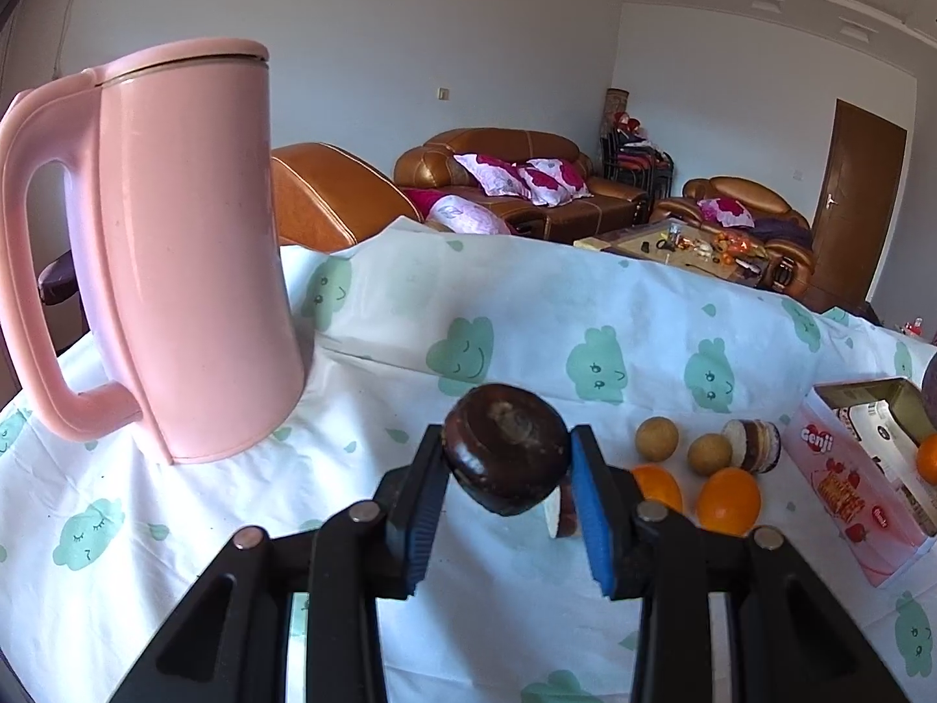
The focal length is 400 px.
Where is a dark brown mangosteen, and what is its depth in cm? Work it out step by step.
Position in the image: (505, 447)
Opposite edges: (454, 404), (554, 488)
Apparent span = √((554 - 454)² + (488 - 404)²) = 131 px
True span ≈ 3.6 cm
Depth = focal length · true span / apparent span = 400 · 3.6 / 131 = 11.0 cm
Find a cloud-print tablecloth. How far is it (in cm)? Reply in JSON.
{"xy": [195, 542], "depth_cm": 12.5}
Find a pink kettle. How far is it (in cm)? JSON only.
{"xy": [176, 255], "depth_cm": 12.8}
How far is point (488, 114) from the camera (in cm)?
277.8
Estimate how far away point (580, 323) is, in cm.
28.6
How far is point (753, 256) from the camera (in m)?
1.948
